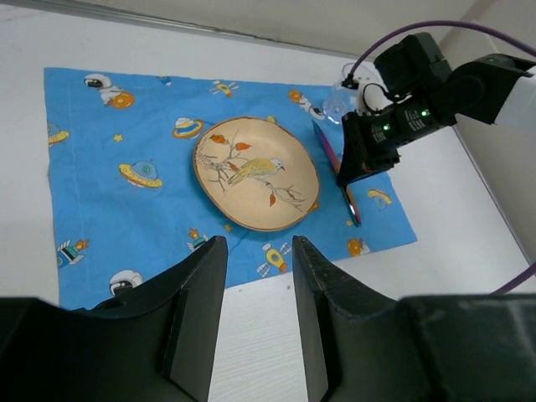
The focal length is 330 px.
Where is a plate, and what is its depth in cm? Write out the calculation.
Location: (254, 167)
Endpoints: (217, 124), (297, 221)
Span in the image = sqrt((297 - 217)^2 + (221 - 124)^2) = 126 px
Physical span ≈ 19.4 cm
Depth = focal length * physical span / span in the image = 330 * 19.4 / 126 = 50.8 cm
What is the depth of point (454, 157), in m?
0.76
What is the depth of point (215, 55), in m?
0.60
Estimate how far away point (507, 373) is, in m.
0.03
